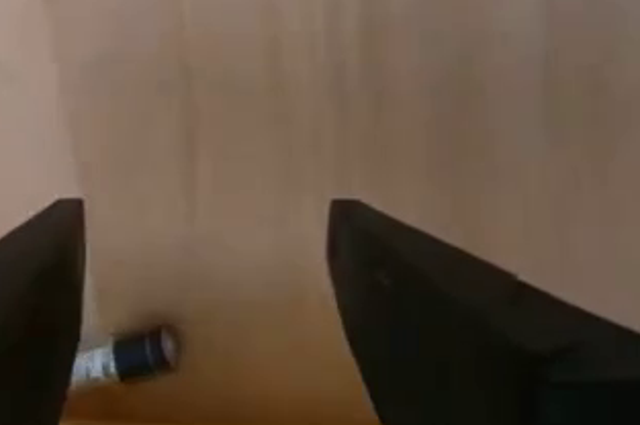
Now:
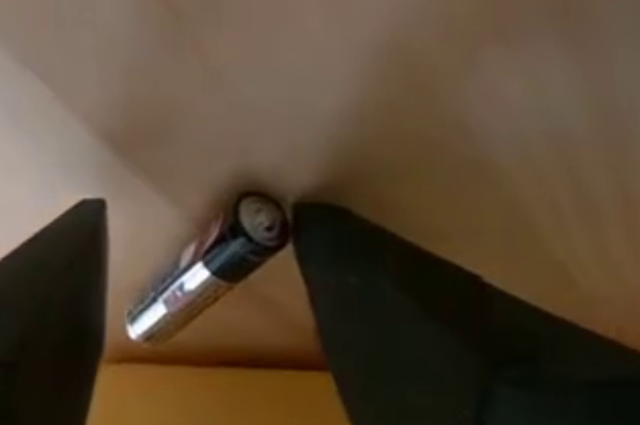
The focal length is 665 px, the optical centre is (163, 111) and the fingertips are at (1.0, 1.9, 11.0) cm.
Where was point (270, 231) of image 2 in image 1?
[171, 353]
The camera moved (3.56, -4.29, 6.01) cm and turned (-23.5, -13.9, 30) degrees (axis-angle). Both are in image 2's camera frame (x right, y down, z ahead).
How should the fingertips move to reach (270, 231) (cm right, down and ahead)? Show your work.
Match in image 1: (171, 353)
Lens distortion: small
Corrected for the turn = (171, 353) rotated by (23.5, 13.9, -30) degrees = (377, 7)
Disparity in y = 7 - 231 = -224 px
Pixels from centre = 7 - 111 = -104 px
Depth = (focal length × move down - pixels from centre × move ahead) / disparity = (665 × (-4.29) - (-104) × 6.01) / (-224) = (-2852.85 - (-625.04)) / (-224) = -2227.81 / (-224) = 9.9 cm
Right of the camera = (x - centre x) × depth / focal length = (270 - 163) × 9.9 / 665 = 1.6 cm
Down from the camera = (y - centre y) × depth / focal length = (231 - 111) × 9.9 / 665 = 1.8 cm
From the fingertips = (right, down, depth) - fingertips = (1.6, 1.8, 9.9) - (1.0, 1.9, 11.0) = (0.6, -0.1, -1.1) cm
Is that point where the fingertips would close? yes
